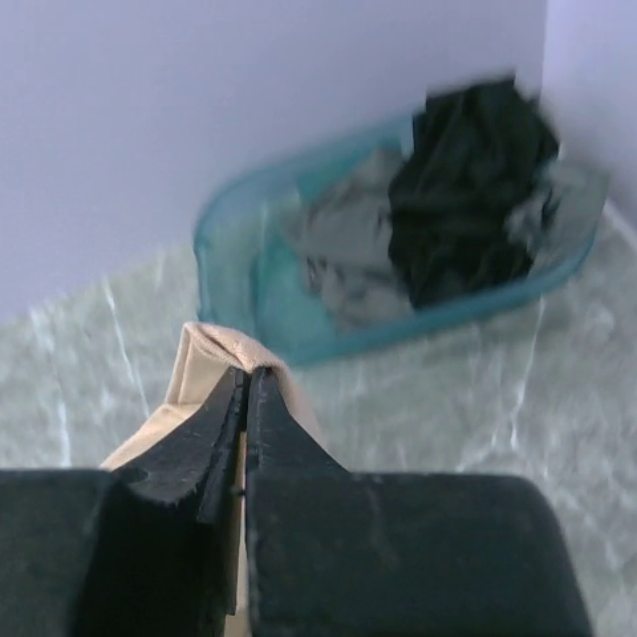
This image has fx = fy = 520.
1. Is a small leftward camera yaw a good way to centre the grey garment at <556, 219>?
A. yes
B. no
B.
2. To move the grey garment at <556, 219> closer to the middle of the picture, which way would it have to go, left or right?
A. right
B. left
B.
